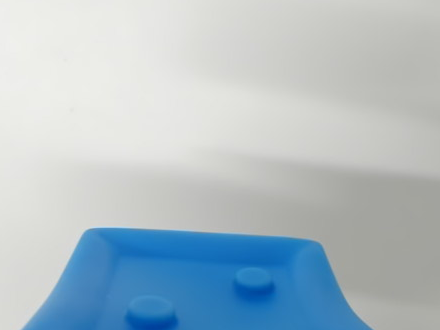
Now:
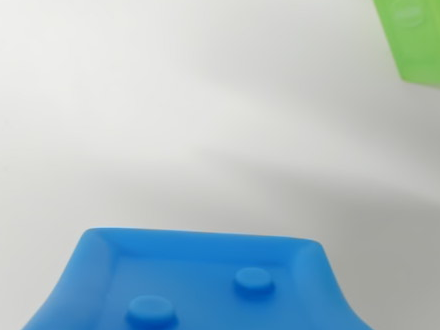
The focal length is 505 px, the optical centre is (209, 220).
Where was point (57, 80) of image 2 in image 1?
[111, 0]
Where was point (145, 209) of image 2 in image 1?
[222, 125]
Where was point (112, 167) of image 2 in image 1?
[181, 85]
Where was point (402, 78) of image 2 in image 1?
out of view
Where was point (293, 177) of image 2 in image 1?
[376, 58]
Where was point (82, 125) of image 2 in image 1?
[144, 45]
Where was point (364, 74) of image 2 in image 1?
out of view
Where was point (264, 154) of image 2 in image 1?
[341, 38]
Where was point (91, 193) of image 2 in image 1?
[164, 118]
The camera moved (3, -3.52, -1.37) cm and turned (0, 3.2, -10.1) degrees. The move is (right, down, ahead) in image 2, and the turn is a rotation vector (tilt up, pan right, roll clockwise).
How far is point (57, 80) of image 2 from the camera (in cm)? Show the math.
In image 1: (111, 0)
Lens distortion: small
With the camera's turn undone = (111, 0) rotated by (0, -3.2, 10.1) degrees = (122, -19)
Disparity in y = -19 - 80 = -99 px
Pixels from centre = -19 - 220 = -239 px
Depth = (focal length × move down - pixels from centre × move ahead) / disparity = (505 × (-3.52) - (-239) × (-1.37)) / (-99) = (-1777.6 - 327.43) / (-99) = -2105.03 / (-99) = 21.3 cm
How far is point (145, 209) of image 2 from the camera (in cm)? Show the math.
In image 1: (222, 125)
Lens distortion: small
With the camera's turn undone = (222, 125) rotated by (0, -3.2, 10.1) degrees = (210, 126)
Disparity in y = 126 - 209 = -83 px
Pixels from centre = 126 - 220 = -94 px
Depth = (focal length × move down - pixels from centre × move ahead) / disparity = (505 × (-3.52) - (-94) × (-1.37)) / (-83) = (-1777.6 - 128.78) / (-83) = -1906.38 / (-83) = 23.0 cm
